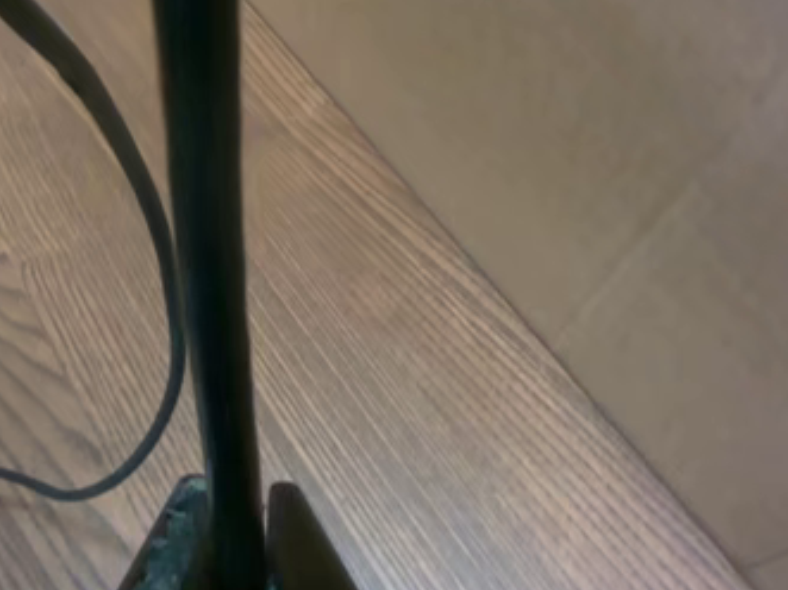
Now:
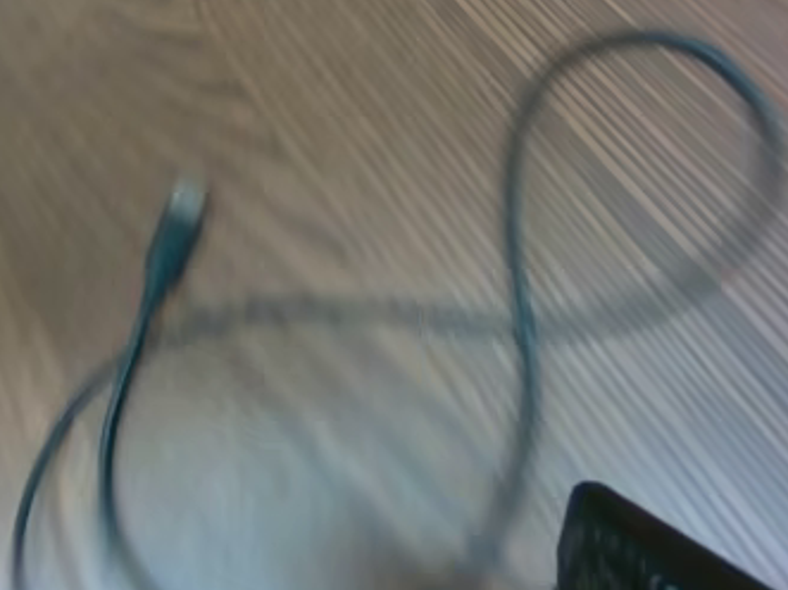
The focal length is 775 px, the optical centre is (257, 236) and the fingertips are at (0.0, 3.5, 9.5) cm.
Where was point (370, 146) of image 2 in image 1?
[128, 386]
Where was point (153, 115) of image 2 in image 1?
out of view
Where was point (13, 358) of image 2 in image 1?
out of view
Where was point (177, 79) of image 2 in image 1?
out of view
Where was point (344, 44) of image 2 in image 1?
[121, 312]
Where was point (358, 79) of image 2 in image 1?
[127, 338]
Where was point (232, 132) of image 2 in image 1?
[34, 363]
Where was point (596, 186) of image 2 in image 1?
[270, 435]
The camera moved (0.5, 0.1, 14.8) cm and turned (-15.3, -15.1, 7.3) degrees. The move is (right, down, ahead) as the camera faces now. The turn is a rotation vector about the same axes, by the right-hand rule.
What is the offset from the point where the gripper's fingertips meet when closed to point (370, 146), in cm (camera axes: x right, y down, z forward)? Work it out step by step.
Match in image 1: (128, 386)
Lens distortion: small
With the camera's turn undone = (128, 386) rotated by (15.3, 15.1, -7.3) degrees = (341, 178)
Disparity in y = 178 - 146 = 32 px
Pixels from centre = 178 - 236 = -58 px
Depth = (focal length * move down - pixels from centre * move ahead) / disparity = (775 * 0.1 - (-58) * 14.8) / 32 = (77.5 - (-858.4)) / 32 = 935.9 / 32 = 29.2 cm
Right of the camera = (x - centre x) * depth / focal length = (370 - 257) * 29.2 / 775 = 4.3 cm
Down from the camera = (y - centre y) * depth / focal length = (146 - 236) * 29.2 / 775 = -3.4 cm
From the fingertips = (right, down, depth) - fingertips = (4.3, -3.4, 29.2) - (0.0, 3.5, 9.5) = (4.3, -6.9, 19.7) cm
Between the fingers? no
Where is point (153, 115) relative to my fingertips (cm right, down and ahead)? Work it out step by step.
Match in image 1: out of view, so can't triangulate
Depth by eye: about 32.6 cm
Right of the camera = (x - centre x) * depth / focal length = (153 - 257) * 32.6 / 775 = -4.4 cm
Down from the camera = (y - centre y) * depth / focal length = (115 - 236) * 32.6 / 775 = -5.1 cm
From the fingertips = (right, down, depth) - fingertips = (-4.4, -5.1, 32.6) - (0.0, 3.5, 9.5) = (-4.4, -8.6, 23.1) cm
Between the fingers? no
